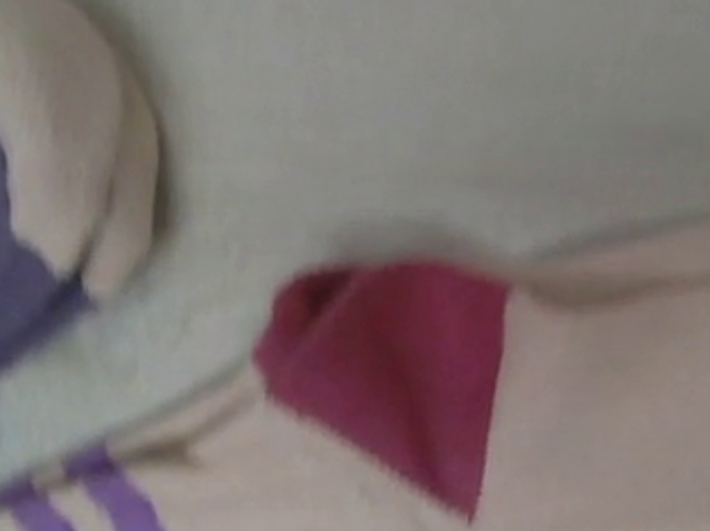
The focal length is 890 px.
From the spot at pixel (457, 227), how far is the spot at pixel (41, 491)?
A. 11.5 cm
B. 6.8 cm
A
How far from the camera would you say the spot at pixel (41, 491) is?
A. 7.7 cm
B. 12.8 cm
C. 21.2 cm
C
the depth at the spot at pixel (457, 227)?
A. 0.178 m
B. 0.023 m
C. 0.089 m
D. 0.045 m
A
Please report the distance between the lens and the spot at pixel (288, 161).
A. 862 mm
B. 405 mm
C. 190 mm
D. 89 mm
C
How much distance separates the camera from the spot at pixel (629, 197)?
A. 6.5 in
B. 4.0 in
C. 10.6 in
A
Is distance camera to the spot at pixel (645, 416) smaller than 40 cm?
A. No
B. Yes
B
